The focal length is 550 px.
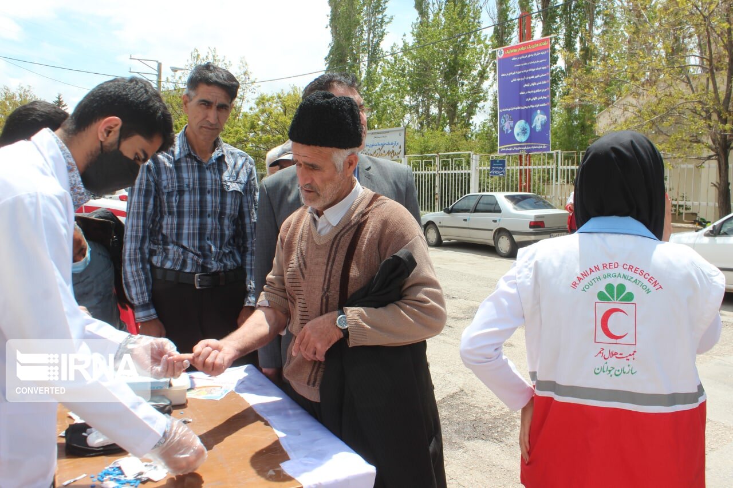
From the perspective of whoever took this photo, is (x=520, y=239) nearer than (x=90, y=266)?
No

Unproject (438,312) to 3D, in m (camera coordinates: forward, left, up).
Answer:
(1.72, -0.23, -0.21)

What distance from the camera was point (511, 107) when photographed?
1473cm

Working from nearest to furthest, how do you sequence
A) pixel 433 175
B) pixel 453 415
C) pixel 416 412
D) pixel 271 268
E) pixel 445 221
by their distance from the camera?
pixel 416 412 → pixel 271 268 → pixel 453 415 → pixel 445 221 → pixel 433 175

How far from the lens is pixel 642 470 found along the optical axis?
1423 mm

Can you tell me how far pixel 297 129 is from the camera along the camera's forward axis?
177 cm

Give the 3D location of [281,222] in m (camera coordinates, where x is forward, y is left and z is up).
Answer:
(2.45, 0.38, 0.10)

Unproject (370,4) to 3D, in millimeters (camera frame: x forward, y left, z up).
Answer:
(36844, -251, 16112)

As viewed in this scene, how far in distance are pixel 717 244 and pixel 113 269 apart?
7656 mm

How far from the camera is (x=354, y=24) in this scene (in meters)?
36.3

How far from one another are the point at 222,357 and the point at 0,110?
35.2m

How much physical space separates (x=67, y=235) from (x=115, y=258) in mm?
1828

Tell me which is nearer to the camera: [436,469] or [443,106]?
[436,469]

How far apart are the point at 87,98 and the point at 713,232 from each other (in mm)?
8275

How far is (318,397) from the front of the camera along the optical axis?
178cm

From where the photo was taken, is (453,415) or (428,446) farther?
(453,415)

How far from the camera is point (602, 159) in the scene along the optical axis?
4.94 feet

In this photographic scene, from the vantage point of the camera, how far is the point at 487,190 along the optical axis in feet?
55.4

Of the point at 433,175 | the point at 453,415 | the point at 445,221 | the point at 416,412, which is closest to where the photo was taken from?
the point at 416,412

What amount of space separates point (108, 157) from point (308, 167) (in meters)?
0.60

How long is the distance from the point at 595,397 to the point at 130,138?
1.54m

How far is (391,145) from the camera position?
56.1 ft

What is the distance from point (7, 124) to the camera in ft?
9.75
